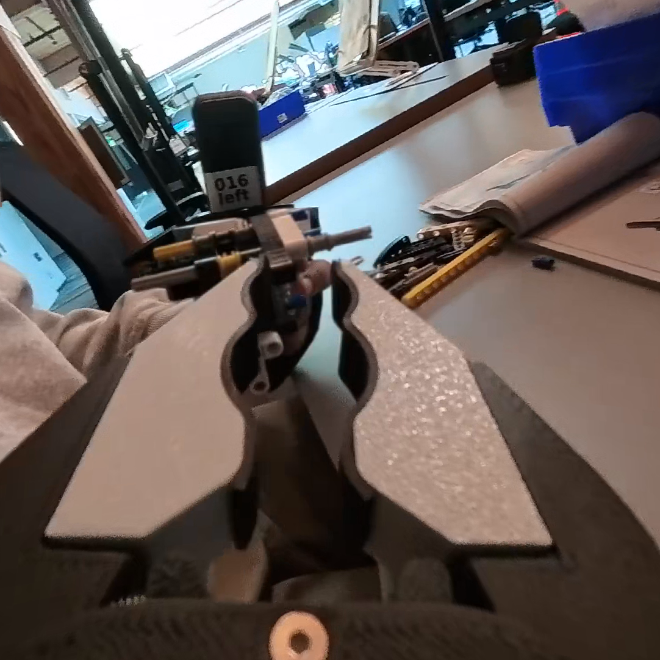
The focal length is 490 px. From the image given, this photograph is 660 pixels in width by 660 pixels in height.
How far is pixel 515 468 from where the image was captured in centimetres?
7.6

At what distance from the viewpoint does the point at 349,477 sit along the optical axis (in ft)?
0.244

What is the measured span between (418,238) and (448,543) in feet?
1.340

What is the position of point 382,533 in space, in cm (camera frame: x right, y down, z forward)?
(0.7, 2.9, 7.4)

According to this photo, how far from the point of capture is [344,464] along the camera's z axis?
76mm

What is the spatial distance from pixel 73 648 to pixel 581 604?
56 millimetres

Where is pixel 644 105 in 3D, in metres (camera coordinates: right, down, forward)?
(0.232, -0.168, 0.371)

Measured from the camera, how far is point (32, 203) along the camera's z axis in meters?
1.101

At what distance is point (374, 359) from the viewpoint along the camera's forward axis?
0.315 ft

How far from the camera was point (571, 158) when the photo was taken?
36.1 centimetres

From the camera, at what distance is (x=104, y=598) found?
58 millimetres

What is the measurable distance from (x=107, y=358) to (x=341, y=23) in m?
1.473

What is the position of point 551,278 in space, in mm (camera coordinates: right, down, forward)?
(137, -33, 312)

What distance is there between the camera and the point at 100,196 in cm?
185.9

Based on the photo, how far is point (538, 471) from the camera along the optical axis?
0.248 feet
